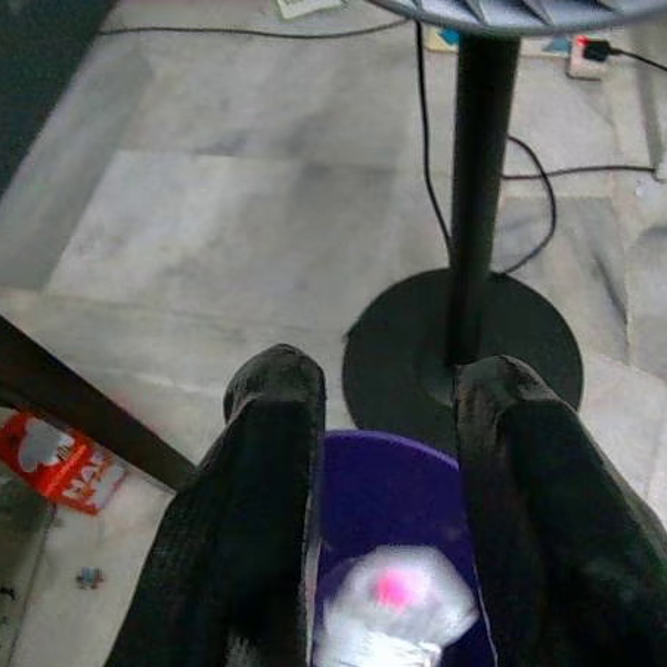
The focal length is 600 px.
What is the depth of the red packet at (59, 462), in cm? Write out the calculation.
Actual size ≈ 14.6 cm
Edge pixels: (3, 425), (110, 496)
Apparent size = √((110 - 3)² + (496 - 425)²) = 128 px
Distance = focal length × actual size / apparent size = 600 × 14.6 / 128 = 68.4 cm
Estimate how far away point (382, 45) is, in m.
1.022
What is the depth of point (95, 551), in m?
0.733
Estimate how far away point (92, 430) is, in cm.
52.1
